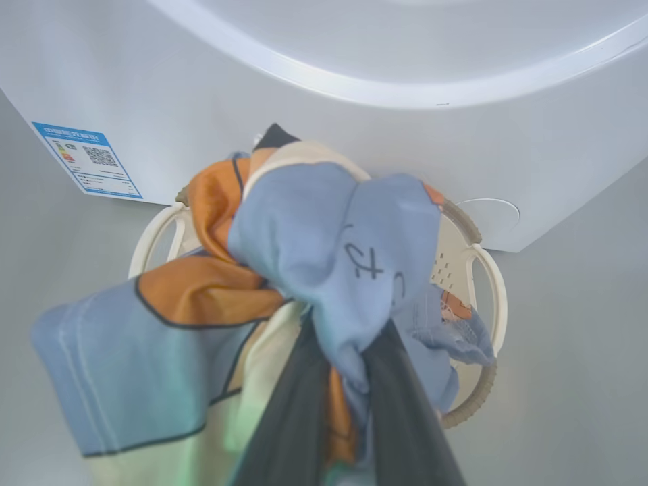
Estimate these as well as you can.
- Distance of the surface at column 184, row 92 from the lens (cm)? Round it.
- Roughly 28 centimeters from the viewpoint.
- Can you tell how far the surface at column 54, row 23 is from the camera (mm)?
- The depth is 235 millimeters.
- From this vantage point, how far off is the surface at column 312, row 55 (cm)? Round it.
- About 26 centimeters from the camera.
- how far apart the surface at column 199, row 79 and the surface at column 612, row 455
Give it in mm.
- roughly 603 millimeters
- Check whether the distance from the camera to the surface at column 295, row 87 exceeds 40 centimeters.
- no
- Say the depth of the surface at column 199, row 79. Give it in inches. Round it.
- About 11 inches from the camera.
